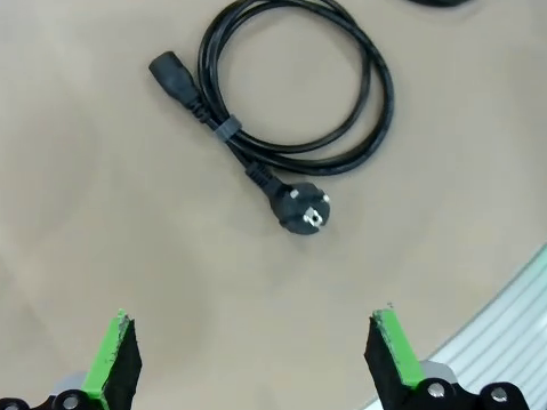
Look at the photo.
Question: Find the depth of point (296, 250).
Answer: That's 31.7 centimetres.

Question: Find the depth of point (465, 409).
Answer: That's 9.1 centimetres.

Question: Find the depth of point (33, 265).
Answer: That's 27.8 centimetres.

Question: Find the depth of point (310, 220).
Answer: That's 28.4 centimetres.

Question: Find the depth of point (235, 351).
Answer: That's 30.7 centimetres.

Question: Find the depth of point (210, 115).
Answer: That's 29.8 centimetres.

